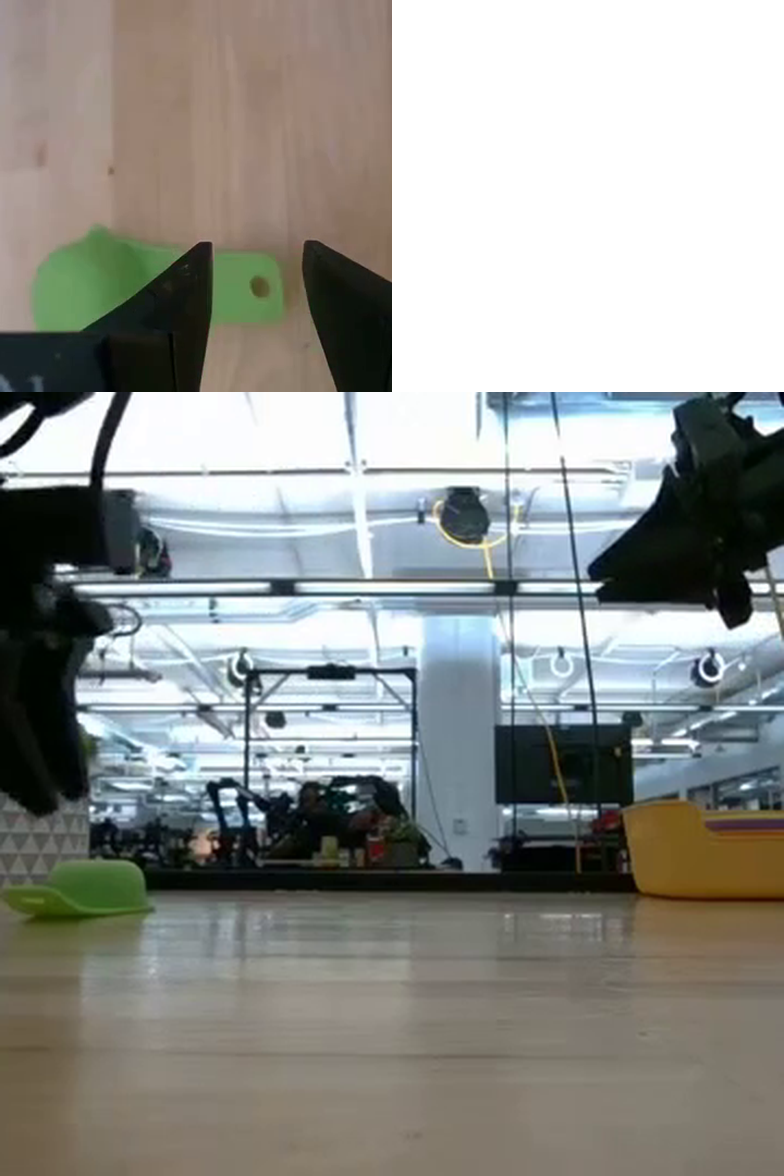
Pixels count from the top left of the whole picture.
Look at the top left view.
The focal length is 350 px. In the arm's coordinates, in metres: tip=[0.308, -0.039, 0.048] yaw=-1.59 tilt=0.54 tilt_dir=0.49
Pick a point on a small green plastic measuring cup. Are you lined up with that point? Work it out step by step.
Small green plastic measuring cup: pixel (98, 293)
Spot straight below the gripper: (283, 254)
Gap right in the image: about -0.091 m
Gap up in the image: about -0.020 m
Image right, in the arm's axes = (cos(yaw), sin(yaw)) = (cos(-1.59), sin(-1.59)) = (-0.019, -1.000)
Image up, in the arm's axes = (-sin(yaw), cos(yaw)) = (1.000, -0.019)
Move = gap right * image right + gap up * image up = -0.091 * (-0.019, -1.000) + (-0.020) * (1.000, -0.019) = (-0.018, 0.091) m
New position = tip + move = (0.308, -0.039) + (-0.018, 0.091) = (0.290, 0.052) m
Length of the move = sqrt((-0.018)^2 + 0.091^2) = 0.093 m
Lined up (within 0.02 m)? 0.093 >= 0.02, so no
